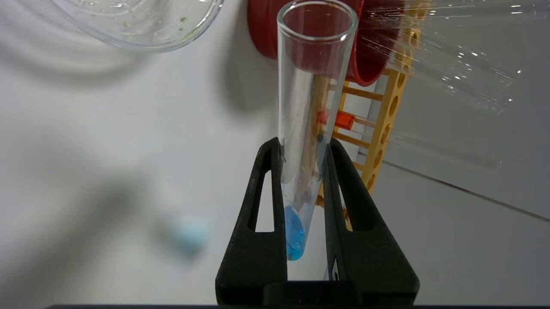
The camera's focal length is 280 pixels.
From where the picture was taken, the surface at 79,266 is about 16 centimetres away.
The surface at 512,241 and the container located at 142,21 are 54 centimetres apart.
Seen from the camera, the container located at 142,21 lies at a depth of 15 centimetres.
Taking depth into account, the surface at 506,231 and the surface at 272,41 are 46 centimetres apart.
